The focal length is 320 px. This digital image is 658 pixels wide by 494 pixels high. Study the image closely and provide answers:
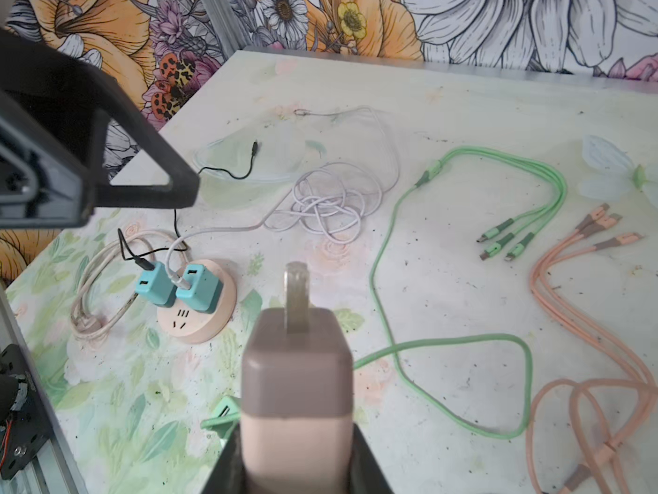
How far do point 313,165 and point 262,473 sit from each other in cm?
45.0

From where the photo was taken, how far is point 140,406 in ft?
1.177

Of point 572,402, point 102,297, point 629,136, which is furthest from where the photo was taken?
point 102,297

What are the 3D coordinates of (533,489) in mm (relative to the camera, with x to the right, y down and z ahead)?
(151, 169, 249)

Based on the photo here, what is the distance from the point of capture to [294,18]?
0.660m

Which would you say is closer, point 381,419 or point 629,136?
point 381,419

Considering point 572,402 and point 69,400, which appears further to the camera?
point 69,400

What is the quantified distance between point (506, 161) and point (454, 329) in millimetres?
206

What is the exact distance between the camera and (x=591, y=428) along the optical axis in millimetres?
260

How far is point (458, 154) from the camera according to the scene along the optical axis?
427mm

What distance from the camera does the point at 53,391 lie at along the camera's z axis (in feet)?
1.317

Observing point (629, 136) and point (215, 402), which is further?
point (629, 136)

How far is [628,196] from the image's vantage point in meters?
0.347

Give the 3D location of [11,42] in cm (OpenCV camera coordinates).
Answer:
(-12.4, -7.5, 11.3)

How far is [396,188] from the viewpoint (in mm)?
426

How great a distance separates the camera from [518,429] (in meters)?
0.269

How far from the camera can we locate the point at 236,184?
51.8cm

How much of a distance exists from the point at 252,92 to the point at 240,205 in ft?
0.953

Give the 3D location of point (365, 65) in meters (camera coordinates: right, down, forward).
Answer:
(0.061, -0.303, 0.583)

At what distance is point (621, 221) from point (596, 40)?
236 mm

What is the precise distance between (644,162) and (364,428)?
378 mm

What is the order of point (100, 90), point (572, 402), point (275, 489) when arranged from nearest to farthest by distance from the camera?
point (275, 489)
point (100, 90)
point (572, 402)

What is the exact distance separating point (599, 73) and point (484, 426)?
44.6 centimetres
